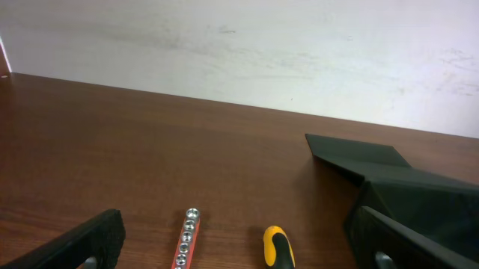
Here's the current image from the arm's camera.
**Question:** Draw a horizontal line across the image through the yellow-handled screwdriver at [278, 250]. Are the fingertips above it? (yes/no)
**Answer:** Yes

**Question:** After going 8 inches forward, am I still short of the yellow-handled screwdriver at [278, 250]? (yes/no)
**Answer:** No

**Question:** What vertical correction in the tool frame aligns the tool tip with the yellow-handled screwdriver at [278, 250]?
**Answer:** 5.5 inches down

